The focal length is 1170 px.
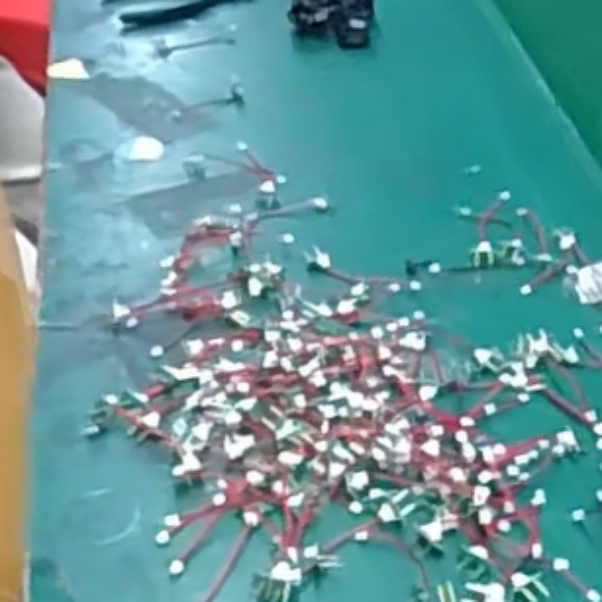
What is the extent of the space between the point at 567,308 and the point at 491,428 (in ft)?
0.353

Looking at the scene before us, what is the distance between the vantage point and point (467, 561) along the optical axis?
0.487 meters

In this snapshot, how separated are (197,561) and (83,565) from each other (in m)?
0.047

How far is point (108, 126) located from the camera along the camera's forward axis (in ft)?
2.470

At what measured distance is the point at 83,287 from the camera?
624 millimetres

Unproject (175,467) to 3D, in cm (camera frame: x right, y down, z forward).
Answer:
(-5.6, 7.4, 52.2)

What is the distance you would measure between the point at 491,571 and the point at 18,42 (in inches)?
46.57

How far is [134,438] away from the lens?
21.07 inches

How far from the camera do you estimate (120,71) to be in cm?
82.6

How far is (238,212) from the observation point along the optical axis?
676 mm

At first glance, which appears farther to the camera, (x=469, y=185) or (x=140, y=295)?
(x=469, y=185)

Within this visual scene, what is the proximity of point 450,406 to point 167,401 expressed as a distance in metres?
0.134

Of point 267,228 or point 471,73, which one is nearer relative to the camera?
point 267,228

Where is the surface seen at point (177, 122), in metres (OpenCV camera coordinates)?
(-0.080, -0.116, 0.759)

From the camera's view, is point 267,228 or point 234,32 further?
point 234,32

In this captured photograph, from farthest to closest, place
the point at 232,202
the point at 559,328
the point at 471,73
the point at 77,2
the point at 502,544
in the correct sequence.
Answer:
the point at 77,2 > the point at 471,73 > the point at 232,202 > the point at 559,328 > the point at 502,544

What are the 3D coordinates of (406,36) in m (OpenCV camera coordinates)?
(0.080, -0.199, 0.882)

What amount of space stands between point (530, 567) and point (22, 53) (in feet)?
3.874

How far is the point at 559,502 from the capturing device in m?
0.512

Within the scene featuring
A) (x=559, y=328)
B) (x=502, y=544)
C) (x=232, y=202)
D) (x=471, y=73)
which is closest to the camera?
(x=502, y=544)

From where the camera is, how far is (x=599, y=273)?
64.3 cm

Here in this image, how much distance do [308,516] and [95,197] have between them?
275mm

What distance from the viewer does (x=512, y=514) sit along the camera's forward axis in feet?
1.658
